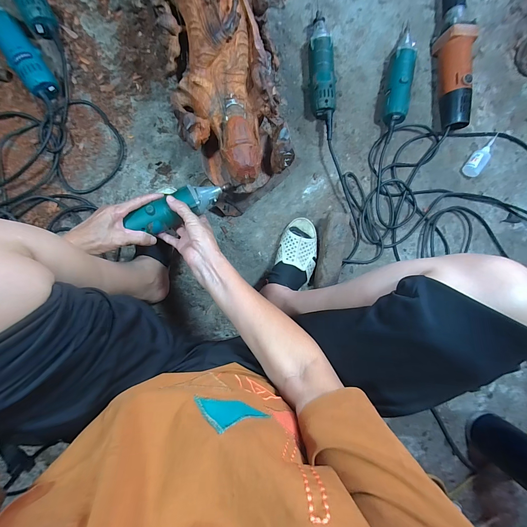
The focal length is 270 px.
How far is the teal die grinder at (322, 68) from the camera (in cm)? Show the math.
Endpoints: (322, 16), (327, 139)
Actual size ≈ 26.5 cm
Apparent size = sqrt((327 - 322)^2 + (139 - 16)^2) = 123 px
Distance = focal length * actual size / apparent size = 270 * 26.5 / 123 = 58.2 cm
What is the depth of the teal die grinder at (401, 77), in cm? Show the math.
Endpoints: (406, 26), (392, 126)
Actual size ≈ 22.2 cm
Apparent size = sqrt((406 - 392)^2 + (126 - 26)^2) = 101 px
Distance = focal length * actual size / apparent size = 270 * 22.2 / 101 = 59.3 cm
